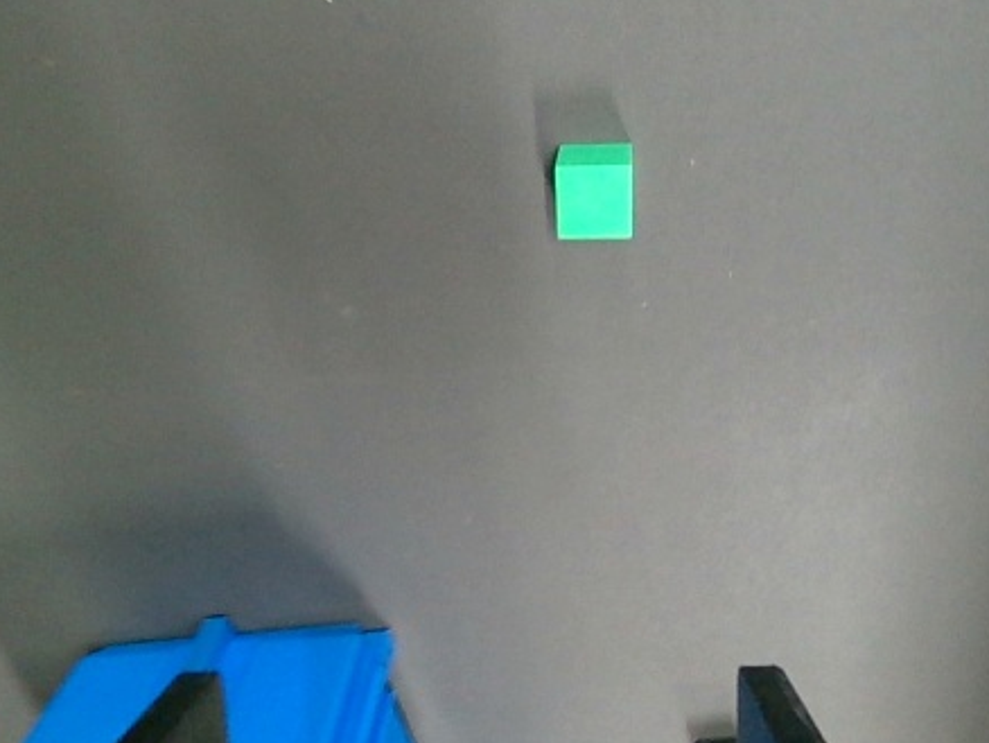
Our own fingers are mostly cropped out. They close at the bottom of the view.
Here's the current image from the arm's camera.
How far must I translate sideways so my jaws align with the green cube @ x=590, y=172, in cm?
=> 3.3cm right
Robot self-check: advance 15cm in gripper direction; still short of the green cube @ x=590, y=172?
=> Yes
